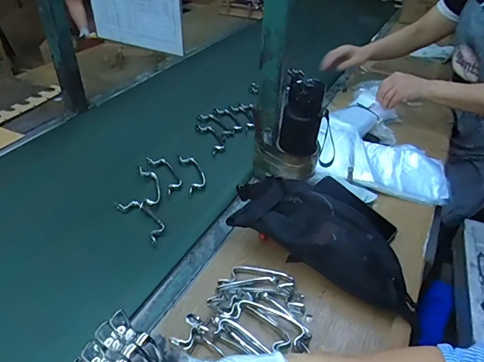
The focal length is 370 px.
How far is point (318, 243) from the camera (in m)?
0.554
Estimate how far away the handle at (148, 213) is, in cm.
66.8
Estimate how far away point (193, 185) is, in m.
0.773
